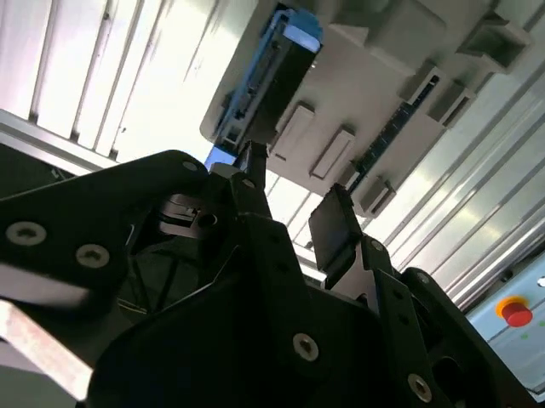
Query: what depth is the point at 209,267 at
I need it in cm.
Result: Maybe 10.2 centimetres.
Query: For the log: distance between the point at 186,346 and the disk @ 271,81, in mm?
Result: Just about 133 millimetres.
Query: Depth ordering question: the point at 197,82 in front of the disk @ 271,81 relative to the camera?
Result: No.
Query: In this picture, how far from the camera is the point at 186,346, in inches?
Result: Roughly 2.4 inches.
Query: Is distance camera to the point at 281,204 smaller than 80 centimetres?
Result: Yes.
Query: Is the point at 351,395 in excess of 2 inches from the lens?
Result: Yes.
